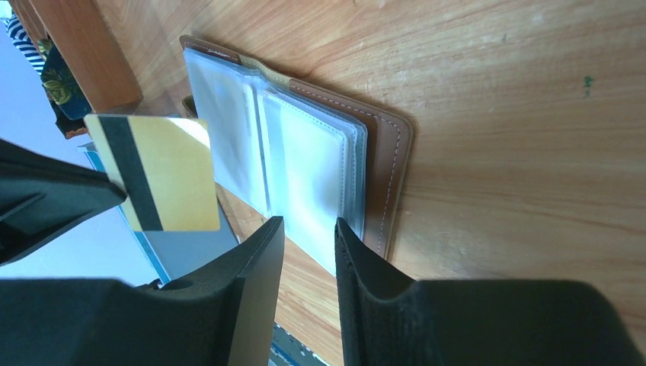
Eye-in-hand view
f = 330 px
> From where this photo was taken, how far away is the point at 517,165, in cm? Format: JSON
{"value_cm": 9.0}
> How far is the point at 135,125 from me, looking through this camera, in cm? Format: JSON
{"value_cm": 15.3}
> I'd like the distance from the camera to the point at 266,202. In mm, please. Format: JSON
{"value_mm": 198}
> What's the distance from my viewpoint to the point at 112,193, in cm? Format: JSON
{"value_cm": 17.2}
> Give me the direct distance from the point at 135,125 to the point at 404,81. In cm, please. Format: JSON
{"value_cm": 12.4}
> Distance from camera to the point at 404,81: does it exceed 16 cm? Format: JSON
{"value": false}
